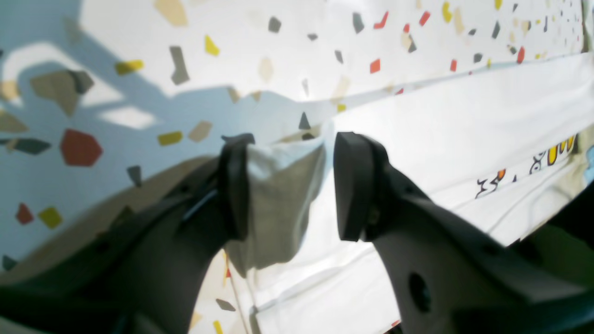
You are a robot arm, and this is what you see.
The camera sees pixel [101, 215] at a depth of 107 mm.
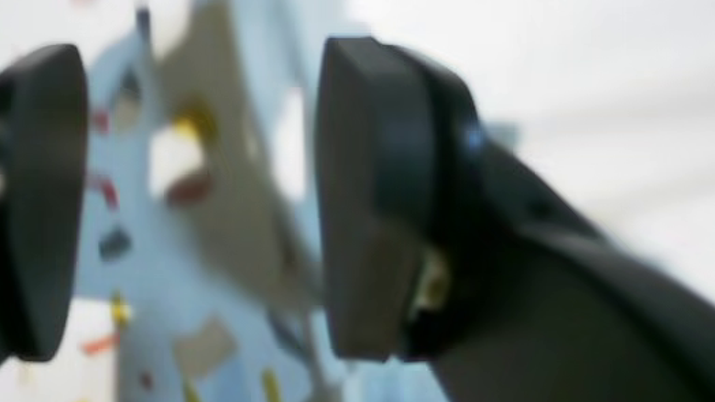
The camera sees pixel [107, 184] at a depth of 197 mm.
